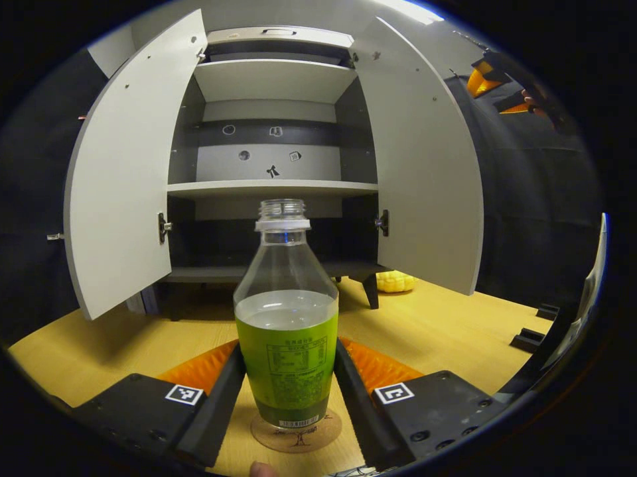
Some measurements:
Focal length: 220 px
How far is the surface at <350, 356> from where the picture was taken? Approximately 0.109 m.
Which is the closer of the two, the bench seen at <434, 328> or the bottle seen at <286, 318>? It's the bottle.
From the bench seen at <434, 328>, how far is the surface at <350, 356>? Roughly 0.366 m in a straight line.
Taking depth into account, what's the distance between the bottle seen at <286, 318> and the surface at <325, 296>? Straight line: 0.024 m.
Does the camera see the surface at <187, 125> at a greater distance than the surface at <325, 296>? Yes.
